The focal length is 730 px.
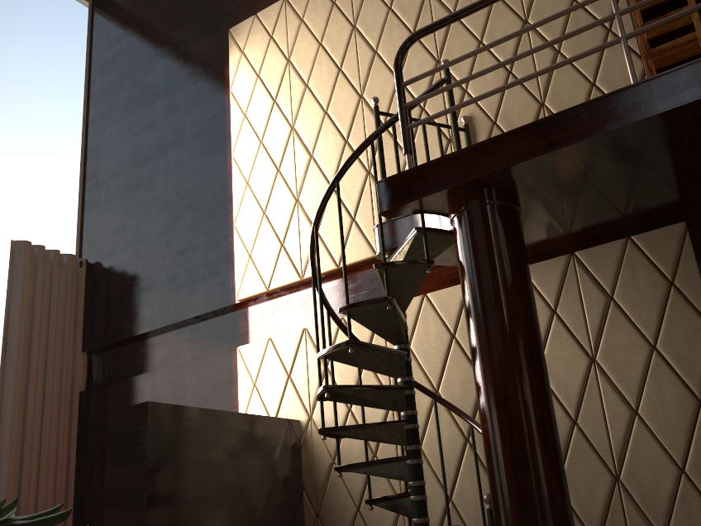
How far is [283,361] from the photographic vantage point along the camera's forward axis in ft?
15.9

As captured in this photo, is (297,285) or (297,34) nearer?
(297,285)

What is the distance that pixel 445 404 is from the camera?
3.94m

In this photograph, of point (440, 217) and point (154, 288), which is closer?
point (440, 217)

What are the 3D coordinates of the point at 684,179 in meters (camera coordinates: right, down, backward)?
(1.52, -0.38, -3.30)

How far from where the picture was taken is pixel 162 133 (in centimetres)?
629

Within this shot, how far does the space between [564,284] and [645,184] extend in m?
0.77

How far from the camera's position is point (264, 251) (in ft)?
17.1

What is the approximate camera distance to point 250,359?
16.5ft

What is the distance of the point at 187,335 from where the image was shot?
18.3 feet

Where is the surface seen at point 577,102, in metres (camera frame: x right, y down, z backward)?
(1.28, -0.90, -4.11)

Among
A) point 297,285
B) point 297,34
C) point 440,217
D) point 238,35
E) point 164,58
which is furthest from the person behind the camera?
point 164,58

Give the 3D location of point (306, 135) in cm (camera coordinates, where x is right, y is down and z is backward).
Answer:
(-32, -91, -526)

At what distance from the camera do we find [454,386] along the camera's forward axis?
161 inches

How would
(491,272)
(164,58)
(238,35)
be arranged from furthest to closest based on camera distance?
(164,58), (238,35), (491,272)

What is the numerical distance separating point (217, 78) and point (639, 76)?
3423 mm

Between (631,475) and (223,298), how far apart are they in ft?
10.0

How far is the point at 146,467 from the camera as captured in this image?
11.8 ft

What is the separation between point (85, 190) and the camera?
673 cm

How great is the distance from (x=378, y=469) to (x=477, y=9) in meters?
2.25

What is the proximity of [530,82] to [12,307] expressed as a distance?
13.9 ft

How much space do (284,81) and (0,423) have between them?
3325 millimetres

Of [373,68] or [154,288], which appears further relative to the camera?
[154,288]
